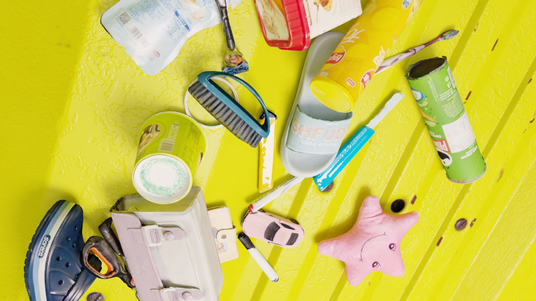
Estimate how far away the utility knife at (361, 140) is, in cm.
68.8
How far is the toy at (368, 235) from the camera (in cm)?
74.1
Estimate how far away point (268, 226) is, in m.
0.689
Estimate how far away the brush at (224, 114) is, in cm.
58.6
